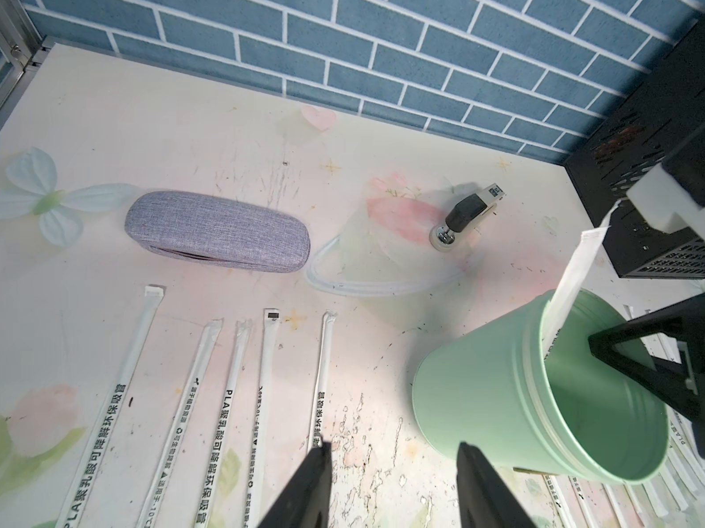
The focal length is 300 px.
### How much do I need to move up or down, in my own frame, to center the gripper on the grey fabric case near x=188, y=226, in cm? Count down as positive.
-0.6

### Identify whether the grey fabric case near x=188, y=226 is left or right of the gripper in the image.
left

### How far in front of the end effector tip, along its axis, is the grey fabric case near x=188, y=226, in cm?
20.8

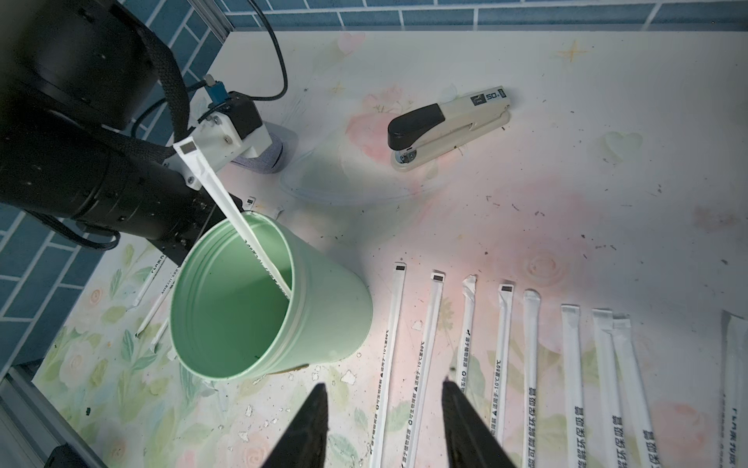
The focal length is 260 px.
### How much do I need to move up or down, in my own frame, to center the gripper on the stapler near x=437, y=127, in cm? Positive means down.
-6.3

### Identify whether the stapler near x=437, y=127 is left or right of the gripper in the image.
right

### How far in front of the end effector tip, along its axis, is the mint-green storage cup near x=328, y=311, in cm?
10.2

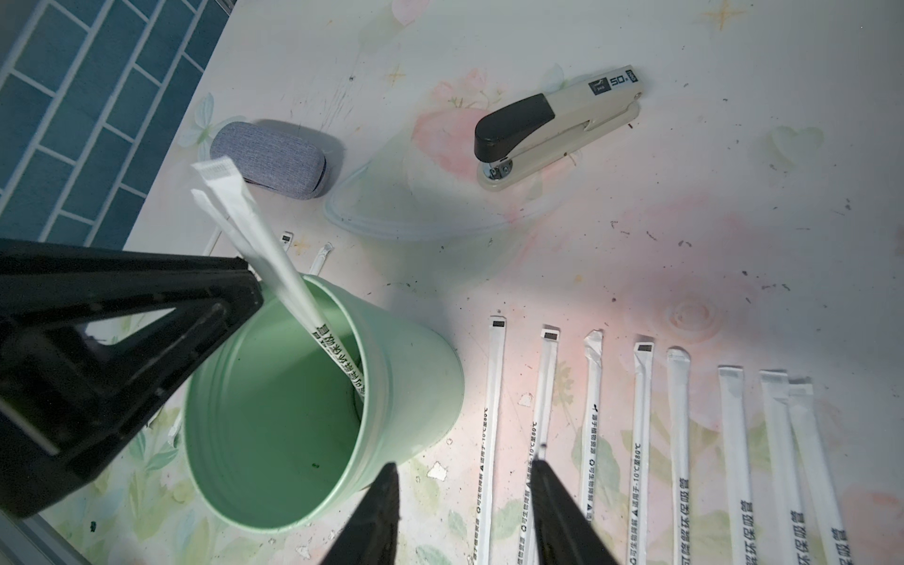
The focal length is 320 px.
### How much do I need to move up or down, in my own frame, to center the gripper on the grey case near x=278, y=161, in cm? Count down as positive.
-5.3

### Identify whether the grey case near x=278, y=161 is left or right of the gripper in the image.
left

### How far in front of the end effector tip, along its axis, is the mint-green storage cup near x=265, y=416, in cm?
7.9

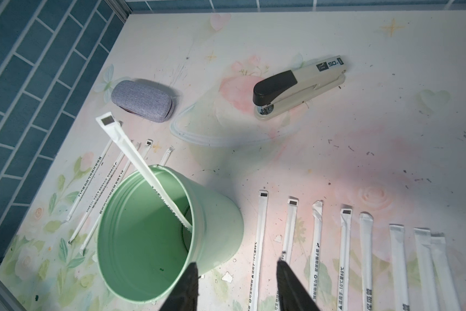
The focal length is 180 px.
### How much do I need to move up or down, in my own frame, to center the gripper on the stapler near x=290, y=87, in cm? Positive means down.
-5.9

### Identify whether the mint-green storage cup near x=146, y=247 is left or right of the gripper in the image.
left

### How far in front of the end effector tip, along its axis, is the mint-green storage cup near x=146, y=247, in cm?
9.3

